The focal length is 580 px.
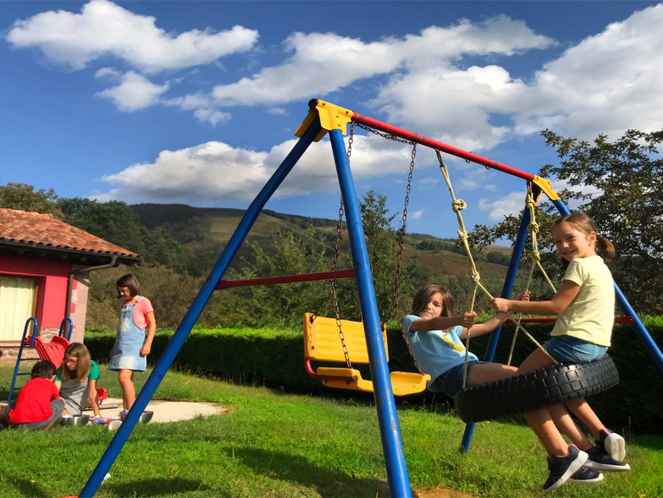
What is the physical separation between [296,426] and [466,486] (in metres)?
2.10

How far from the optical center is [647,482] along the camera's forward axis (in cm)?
399

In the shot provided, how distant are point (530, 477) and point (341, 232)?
210 centimetres

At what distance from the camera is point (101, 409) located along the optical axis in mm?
6927

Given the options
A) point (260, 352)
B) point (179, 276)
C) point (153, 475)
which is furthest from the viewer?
point (179, 276)

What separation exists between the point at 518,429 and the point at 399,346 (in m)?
3.28

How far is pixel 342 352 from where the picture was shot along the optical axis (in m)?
4.26

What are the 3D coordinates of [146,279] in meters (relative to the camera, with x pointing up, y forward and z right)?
(-1.89, 36.28, -11.67)

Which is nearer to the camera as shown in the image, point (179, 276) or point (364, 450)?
point (364, 450)

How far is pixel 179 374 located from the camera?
39.2 ft

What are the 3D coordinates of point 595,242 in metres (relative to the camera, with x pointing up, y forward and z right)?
(0.03, 2.94, 1.33)

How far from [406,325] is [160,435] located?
2563 millimetres

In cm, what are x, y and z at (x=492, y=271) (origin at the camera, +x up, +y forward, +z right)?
(-200, 5288, 1463)

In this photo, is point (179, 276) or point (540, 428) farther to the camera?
point (179, 276)

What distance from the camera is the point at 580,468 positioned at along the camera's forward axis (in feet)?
8.68

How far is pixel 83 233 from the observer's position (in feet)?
52.8

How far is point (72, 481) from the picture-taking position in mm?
3524

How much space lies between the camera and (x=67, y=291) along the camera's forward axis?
14072 millimetres

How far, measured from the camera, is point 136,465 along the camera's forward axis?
3.87m

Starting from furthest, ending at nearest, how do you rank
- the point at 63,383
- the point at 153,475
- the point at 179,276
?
1. the point at 179,276
2. the point at 63,383
3. the point at 153,475

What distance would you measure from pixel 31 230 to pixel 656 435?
1367 centimetres

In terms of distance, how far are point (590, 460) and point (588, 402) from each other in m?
5.18

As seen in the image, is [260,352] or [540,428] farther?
[260,352]
